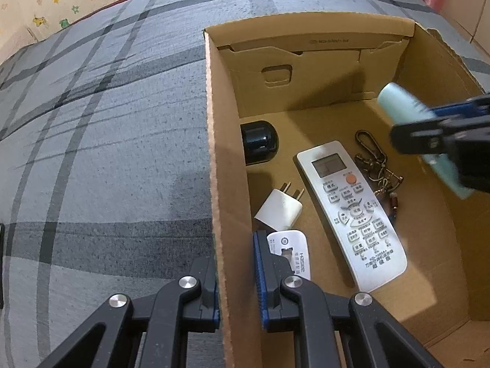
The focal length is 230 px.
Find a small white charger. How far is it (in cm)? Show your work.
Pixel: (281, 208)
Edge pixels: (268, 196), (298, 215)
Size in the image = √((298 - 268)² + (215 - 196)²) = 36 px
True size ≈ 2.8 cm
Depth = focal length × true size / size in the image = 230 × 2.8 / 36 = 17.9 cm
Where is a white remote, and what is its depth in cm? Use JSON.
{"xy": [361, 227], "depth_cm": 15.4}
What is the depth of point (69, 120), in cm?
30.6
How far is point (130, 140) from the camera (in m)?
0.26
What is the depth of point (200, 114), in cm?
26.0
